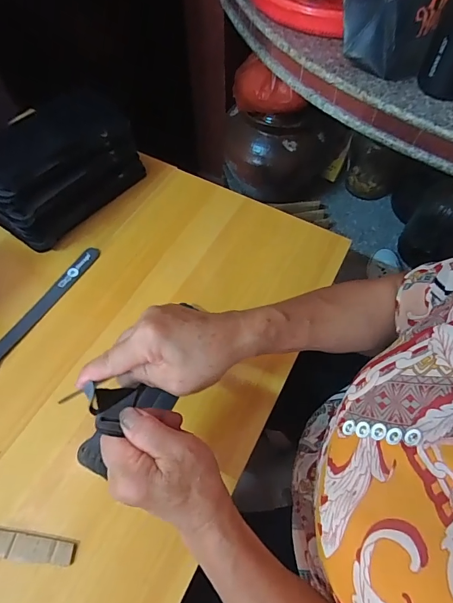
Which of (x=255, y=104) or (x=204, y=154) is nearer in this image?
(x=255, y=104)

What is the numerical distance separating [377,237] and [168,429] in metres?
1.067

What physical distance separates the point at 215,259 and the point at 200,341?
0.789 ft

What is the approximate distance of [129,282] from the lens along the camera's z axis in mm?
522

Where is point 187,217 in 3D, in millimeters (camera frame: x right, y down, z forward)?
(-54, -121, 560)

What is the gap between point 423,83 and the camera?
56.7 cm

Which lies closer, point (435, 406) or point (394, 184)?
point (435, 406)

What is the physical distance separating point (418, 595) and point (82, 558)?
29.2 centimetres

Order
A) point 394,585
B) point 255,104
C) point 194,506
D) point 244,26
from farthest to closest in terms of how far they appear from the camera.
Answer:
point 255,104
point 244,26
point 194,506
point 394,585

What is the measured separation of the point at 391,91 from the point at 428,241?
505 mm

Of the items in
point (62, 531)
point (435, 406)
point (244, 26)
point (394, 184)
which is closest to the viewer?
point (435, 406)

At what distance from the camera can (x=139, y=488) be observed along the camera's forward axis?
0.819 ft

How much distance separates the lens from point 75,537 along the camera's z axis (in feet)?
1.163

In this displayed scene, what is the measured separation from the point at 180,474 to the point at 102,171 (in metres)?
0.426

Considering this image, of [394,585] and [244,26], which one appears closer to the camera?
[394,585]

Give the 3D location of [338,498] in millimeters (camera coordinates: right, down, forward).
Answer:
(77, 135, 249)

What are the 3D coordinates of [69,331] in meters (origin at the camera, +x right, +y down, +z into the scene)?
(-0.191, 0.039, 0.482)

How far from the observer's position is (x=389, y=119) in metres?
0.590

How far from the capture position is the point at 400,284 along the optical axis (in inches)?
14.42

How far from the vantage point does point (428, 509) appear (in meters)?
0.198

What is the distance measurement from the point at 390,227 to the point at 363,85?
2.173ft

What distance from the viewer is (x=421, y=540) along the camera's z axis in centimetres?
19.1

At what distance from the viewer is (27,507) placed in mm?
371
